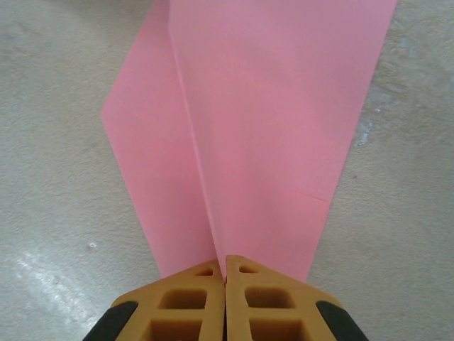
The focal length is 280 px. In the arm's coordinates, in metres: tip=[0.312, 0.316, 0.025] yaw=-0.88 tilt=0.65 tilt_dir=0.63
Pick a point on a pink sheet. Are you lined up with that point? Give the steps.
Pink sheet: pixel (246, 121)
Going straight down, the gripper lands at: (226, 264)
Gap right in the picture ≈ 0.008 m
Gap up in the picture ≈ 0.055 m
Picture right, in the arm's axes = (cos(yaw), sin(yaw)) = (cos(-0.88), sin(-0.88)) = (0.637, -0.771)
Picture up, in the arm's axes = (-sin(yaw), cos(yaw)) = (0.771, 0.637)
Move = gap right × picture right + gap up × picture up = 0.008 × (0.637, -0.771) + 0.055 × (0.771, 0.637) = (0.048, 0.029) m
Goal = tip + move = (0.312, 0.316) + (0.048, 0.029) = (0.360, 0.345) m
Distance to move = √(0.048² + 0.029²) = 0.056 m
Lined up (within 0.02 m)? 0.056 ≥ 0.02, so no
